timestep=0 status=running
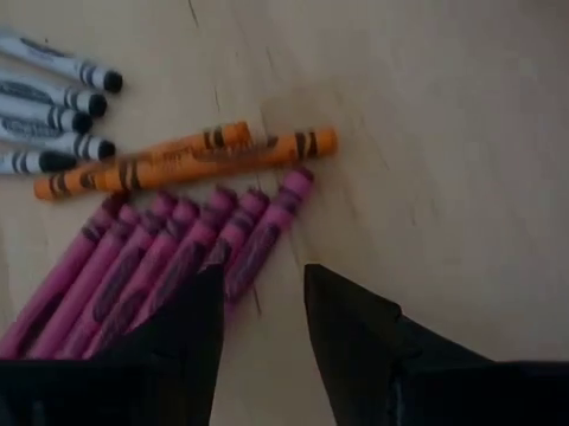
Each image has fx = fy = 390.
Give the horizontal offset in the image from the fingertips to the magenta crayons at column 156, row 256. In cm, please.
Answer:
Probably 3.7 cm left.
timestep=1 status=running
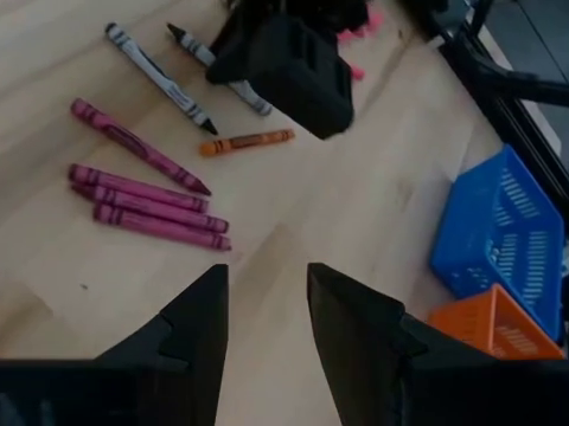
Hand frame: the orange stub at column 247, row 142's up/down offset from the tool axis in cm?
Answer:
Move 1.3 cm up.
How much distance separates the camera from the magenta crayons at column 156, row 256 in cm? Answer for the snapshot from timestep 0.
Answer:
About 13.0 cm.
